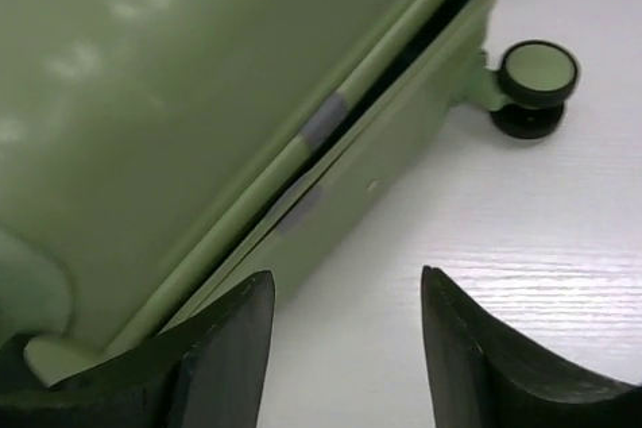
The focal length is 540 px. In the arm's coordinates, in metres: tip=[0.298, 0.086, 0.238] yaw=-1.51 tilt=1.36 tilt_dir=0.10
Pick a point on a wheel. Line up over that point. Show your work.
Wheel: at (538, 73)
Going straight down, the gripper lands at: (411, 400)
Gap right in the picture ≈ 0.101 m
Gap up in the picture ≈ 0.202 m
Picture right, in the arm's axes = (cos(yaw), sin(yaw)) = (cos(-1.51), sin(-1.51)) = (0.061, -0.998)
Picture up, in the arm's axes = (-sin(yaw), cos(yaw)) = (0.998, 0.061)
Move = gap right × picture right + gap up × picture up = 0.101 × (0.061, -0.998) + 0.202 × (0.998, 0.061) = (0.208, -0.088) m
New position = tip + move = (0.298, 0.086) + (0.208, -0.088) = (0.506, -0.002) m
Distance to move = √(0.208² + (-0.088)²) = 0.226 m
Lined up before moving (within 0.02 m)? 0.226 ≥ 0.02, so no
